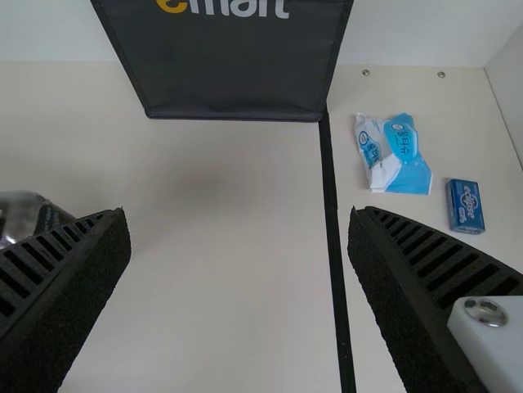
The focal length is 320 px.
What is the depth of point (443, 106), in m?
0.559
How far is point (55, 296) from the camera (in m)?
0.072
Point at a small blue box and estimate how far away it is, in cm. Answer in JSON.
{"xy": [463, 201], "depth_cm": 45.9}
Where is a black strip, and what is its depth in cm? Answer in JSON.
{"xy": [325, 145], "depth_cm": 51.7}
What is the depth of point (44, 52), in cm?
56.9
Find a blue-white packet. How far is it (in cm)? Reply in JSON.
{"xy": [396, 168], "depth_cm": 44.5}
